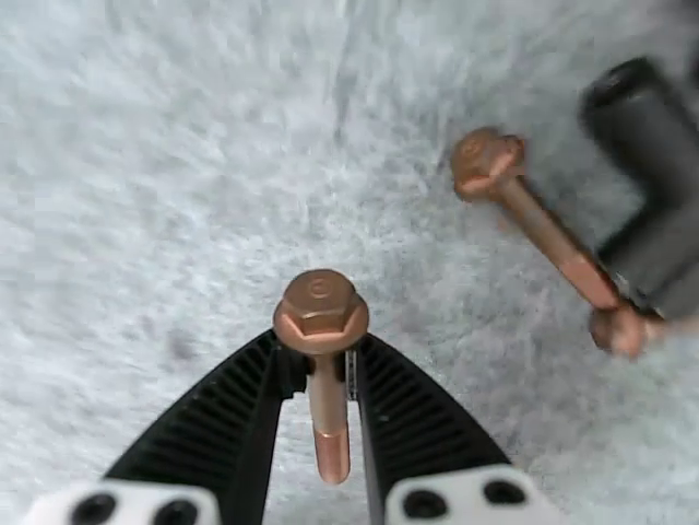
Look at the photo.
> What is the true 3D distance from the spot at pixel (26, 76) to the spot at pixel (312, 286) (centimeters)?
Approximately 9.1 centimeters.
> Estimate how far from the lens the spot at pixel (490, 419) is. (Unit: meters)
Approximately 0.202 meters.
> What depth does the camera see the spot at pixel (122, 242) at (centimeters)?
About 15.7 centimeters.
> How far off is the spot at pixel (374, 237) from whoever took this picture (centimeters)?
Somewhere near 15.4 centimeters.
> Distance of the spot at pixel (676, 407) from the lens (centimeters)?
About 19.7 centimeters.
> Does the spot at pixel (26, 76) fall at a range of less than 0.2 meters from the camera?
Yes.
